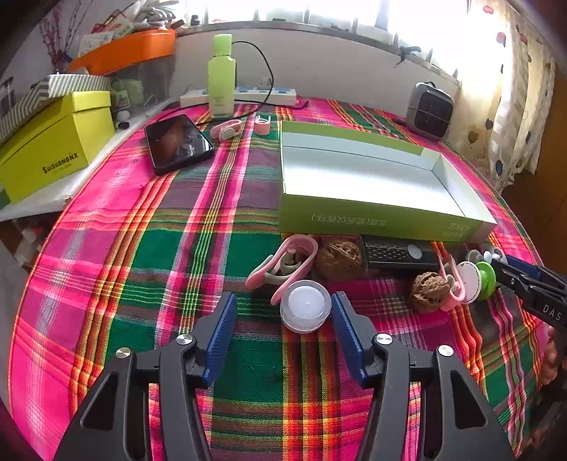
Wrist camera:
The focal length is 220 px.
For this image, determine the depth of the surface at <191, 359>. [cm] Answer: 6.9 cm
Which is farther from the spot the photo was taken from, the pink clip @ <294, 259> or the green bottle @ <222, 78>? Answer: the green bottle
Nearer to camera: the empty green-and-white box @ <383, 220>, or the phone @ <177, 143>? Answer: the empty green-and-white box
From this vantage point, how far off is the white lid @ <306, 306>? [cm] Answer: 11.1 cm
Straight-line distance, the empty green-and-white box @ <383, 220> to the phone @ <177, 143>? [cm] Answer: 24.7 cm
